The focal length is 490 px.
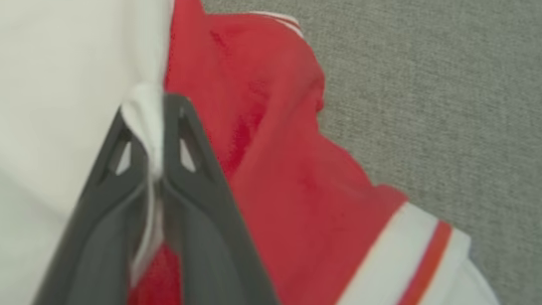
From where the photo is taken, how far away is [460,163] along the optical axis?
0.583ft

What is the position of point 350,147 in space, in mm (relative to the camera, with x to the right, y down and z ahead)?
(24, -2, 169)

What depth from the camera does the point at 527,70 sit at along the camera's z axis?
208mm

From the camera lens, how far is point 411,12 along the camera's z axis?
0.21 meters

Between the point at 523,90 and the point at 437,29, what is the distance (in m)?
0.04

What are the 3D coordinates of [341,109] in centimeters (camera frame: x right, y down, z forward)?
(2.3, -1.5, 17.5)

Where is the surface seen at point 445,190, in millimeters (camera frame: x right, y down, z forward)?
(51, 10, 171)

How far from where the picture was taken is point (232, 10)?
0.601 feet

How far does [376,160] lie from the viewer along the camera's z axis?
0.17 m

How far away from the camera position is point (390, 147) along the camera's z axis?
17.3cm

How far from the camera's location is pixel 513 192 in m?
0.18

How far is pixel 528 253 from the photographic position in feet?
0.56

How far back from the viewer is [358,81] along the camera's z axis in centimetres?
18.2
